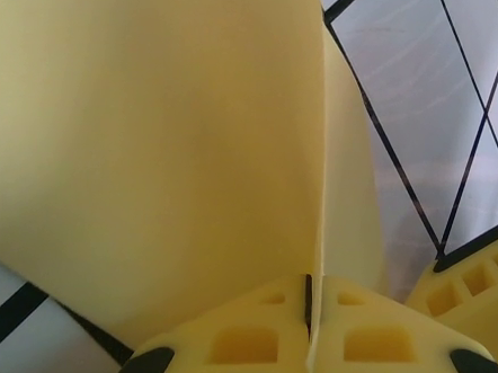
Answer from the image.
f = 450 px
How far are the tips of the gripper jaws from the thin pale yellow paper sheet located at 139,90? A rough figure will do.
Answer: About 5 cm.
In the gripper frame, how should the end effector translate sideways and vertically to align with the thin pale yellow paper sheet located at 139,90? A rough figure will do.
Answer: Left: 3 cm and up: 4 cm.
